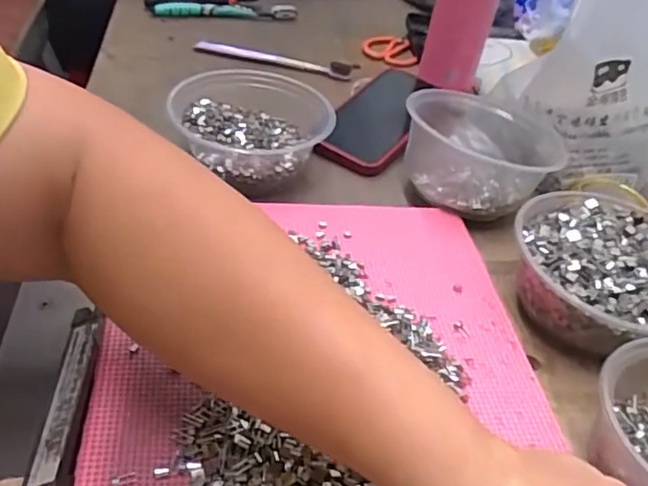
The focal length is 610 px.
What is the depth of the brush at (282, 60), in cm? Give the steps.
Edges: (193, 45), (350, 74)
Actual size across the view ≈ 18.6 cm
Apparent size = √((350 - 193)² + (74 - 45)²) = 160 px
Distance from the camera = focal length · actual size / apparent size = 610 · 18.6 / 160 = 70.9 cm
